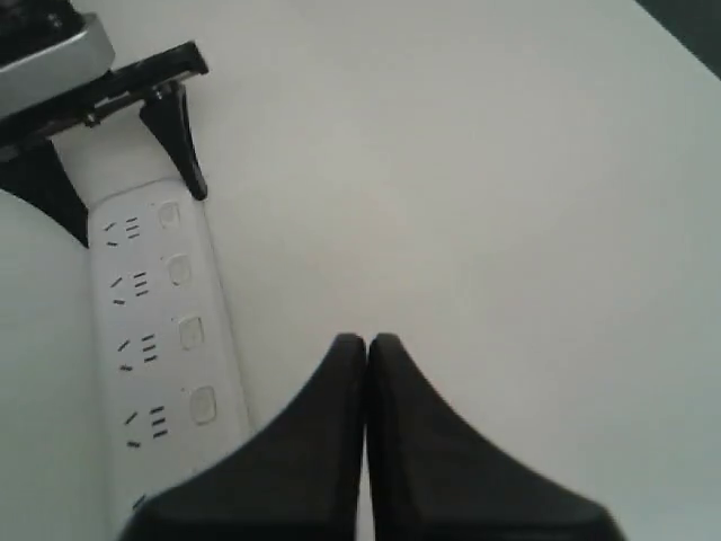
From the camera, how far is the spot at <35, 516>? ~0.314 m
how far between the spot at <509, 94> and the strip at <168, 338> ~0.285 m
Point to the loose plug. No loose plug in this image
